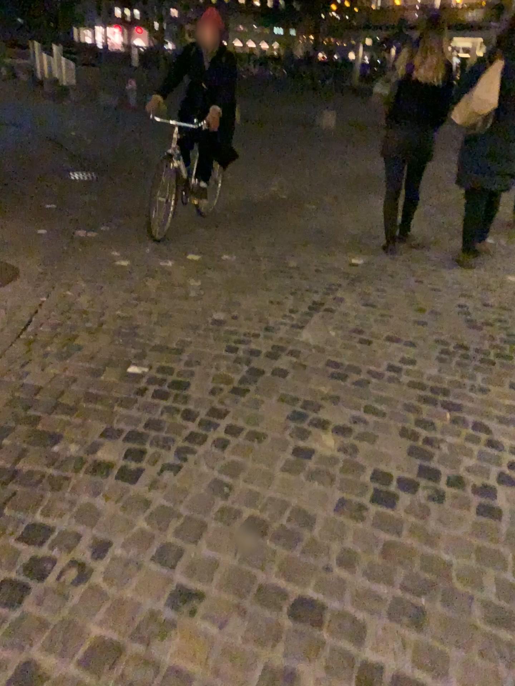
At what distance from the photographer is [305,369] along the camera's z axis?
8.85ft

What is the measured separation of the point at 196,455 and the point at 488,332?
199 cm

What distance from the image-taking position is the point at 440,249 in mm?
4758

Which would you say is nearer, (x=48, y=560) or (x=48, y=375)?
(x=48, y=560)

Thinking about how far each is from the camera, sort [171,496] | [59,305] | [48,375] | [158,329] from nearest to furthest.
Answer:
[171,496] → [48,375] → [158,329] → [59,305]

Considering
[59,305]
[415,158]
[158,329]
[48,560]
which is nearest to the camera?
[48,560]

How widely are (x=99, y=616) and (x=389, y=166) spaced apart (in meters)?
3.82

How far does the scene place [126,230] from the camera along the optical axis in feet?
16.1

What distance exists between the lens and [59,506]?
5.80 ft

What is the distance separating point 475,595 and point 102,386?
5.33 feet

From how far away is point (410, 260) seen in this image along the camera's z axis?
14.7 feet

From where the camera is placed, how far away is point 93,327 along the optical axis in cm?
302

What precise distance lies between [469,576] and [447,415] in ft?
2.94

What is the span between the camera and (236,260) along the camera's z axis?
4273 mm

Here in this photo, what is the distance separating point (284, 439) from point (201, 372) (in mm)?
614

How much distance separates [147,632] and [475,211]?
12.3ft

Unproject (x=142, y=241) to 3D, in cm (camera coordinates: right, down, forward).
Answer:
(-93, -77, 462)

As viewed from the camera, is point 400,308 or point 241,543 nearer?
point 241,543

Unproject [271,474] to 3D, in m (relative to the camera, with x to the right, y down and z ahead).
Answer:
(0.05, 0.48, 1.97)

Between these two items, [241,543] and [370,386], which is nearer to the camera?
[241,543]

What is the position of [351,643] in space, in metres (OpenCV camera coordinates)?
(0.23, 0.75, 1.38)

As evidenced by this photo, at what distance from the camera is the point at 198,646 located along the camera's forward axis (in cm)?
135

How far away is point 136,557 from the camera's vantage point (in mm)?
1597
